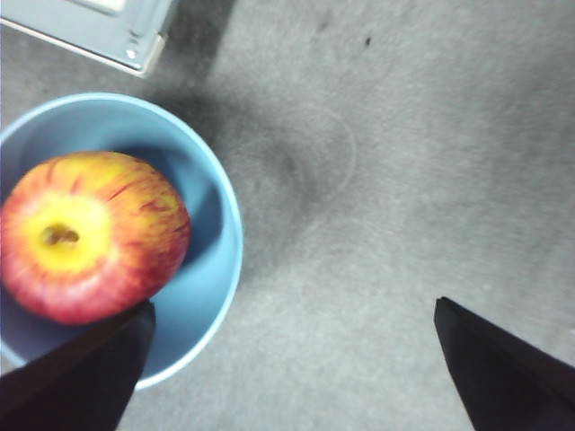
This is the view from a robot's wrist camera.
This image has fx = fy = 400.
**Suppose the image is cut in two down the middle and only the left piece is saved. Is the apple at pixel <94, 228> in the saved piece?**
yes

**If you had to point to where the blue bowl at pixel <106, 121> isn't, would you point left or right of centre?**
right

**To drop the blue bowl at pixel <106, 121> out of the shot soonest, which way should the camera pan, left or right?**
right

